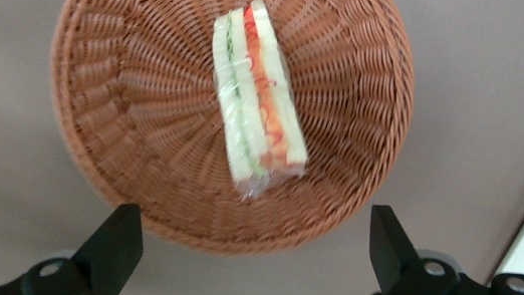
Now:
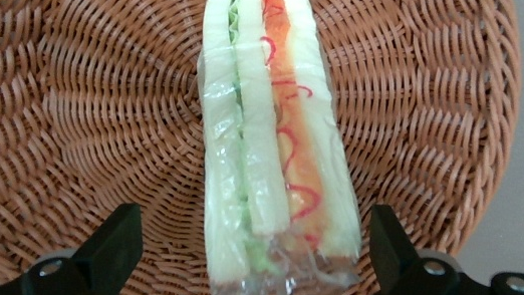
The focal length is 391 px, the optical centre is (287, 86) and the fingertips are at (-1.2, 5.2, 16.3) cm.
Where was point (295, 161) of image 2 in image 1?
[269, 120]
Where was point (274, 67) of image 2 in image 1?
[254, 72]
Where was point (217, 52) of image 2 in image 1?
[223, 69]
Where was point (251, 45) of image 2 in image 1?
[241, 61]
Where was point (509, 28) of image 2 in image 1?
[396, 22]
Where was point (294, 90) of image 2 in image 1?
[266, 83]
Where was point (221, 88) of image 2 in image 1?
[227, 89]
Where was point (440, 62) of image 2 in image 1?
[366, 45]
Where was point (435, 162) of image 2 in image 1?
[374, 108]
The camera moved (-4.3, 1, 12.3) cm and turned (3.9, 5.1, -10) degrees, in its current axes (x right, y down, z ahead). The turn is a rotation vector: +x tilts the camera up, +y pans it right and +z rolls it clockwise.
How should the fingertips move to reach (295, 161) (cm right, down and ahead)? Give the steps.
Match in image 1: (269, 120)
Lens distortion: small
Without the rotation = (269, 120) rotated by (-3.9, -5.1, 10) degrees = (226, 141)
Parallax in x = 226 - 295 = -69 px
Pixels from centre = 226 - 287 = -61 px
Depth = (focal length * move right - pixels from centre * move ahead) / parallax = (391 * (-4.3) - (-61) * 12.3) / (-69) = (-1681.3 - (-750.3)) / (-69) = -931 / (-69) = 13.5 cm
Right of the camera = (x - centre x) * depth / focal length = (295 - 287) * 13.5 / 391 = 0.3 cm
Down from the camera = (y - centre y) * depth / focal length = (161 - 86) * 13.5 / 391 = 2.6 cm
Offset = (right, down, depth) - fingertips = (0.3, 2.6, 13.5) - (-1.2, 5.2, 16.3) = (1.5, -2.6, -2.8) cm
Between the fingers? no
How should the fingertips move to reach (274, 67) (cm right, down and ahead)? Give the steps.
Match in image 1: (254, 72)
Lens distortion: small
Without the rotation = (254, 72) rotated by (-3.9, -5.1, 10) degrees = (219, 90)
Parallax in x = 219 - 274 = -55 px
Pixels from centre = 219 - 287 = -68 px
Depth = (focal length * move right - pixels from centre * move ahead) / parallax = (391 * (-4.3) - (-68) * 12.3) / (-55) = (-1681.3 - (-836.4)) / (-55) = -844.9 / (-55) = 15.4 cm
Right of the camera = (x - centre x) * depth / focal length = (274 - 287) * 15.4 / 391 = -0.5 cm
Down from the camera = (y - centre y) * depth / focal length = (67 - 86) * 15.4 / 391 = -0.7 cm
Offset = (right, down, depth) - fingertips = (-0.5, -0.7, 15.4) - (-1.2, 5.2, 16.3) = (0.7, -5.9, -0.9) cm
Between the fingers? no
